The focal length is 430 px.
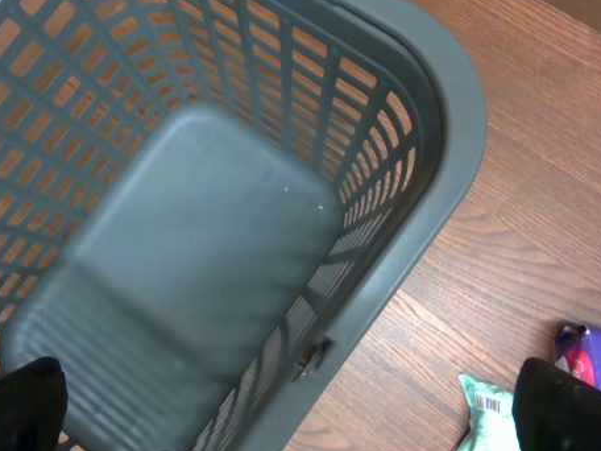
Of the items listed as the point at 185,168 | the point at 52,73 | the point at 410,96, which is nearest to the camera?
the point at 410,96

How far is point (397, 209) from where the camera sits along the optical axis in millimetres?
214

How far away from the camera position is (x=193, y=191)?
0.477 metres

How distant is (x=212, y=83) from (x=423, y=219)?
0.992 feet

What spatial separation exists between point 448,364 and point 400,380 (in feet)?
0.177

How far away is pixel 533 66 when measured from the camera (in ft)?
1.654

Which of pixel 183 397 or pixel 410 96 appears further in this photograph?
pixel 183 397

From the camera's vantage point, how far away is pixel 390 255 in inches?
7.51

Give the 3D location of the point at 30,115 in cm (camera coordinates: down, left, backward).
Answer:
(-8.5, 20.8, -32.1)

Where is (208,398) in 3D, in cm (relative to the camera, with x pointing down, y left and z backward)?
(18.5, 9.8, -44.9)

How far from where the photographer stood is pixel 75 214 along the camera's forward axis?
448 mm

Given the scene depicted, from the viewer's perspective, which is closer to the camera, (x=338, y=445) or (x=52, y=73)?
(x=52, y=73)

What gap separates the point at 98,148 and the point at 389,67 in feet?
1.014

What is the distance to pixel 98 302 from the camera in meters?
0.463

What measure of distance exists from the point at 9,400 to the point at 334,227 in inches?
15.92

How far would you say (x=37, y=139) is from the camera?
34.4 centimetres

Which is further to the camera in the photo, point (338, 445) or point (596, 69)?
point (596, 69)

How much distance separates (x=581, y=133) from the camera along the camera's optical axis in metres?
0.490

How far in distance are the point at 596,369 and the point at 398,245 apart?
320mm

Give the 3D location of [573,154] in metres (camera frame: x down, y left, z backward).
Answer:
(-0.078, -0.304, -0.486)

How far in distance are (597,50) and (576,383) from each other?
0.570m

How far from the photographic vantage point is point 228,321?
461 mm

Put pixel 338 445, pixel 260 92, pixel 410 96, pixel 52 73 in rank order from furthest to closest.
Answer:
pixel 338 445 → pixel 260 92 → pixel 52 73 → pixel 410 96
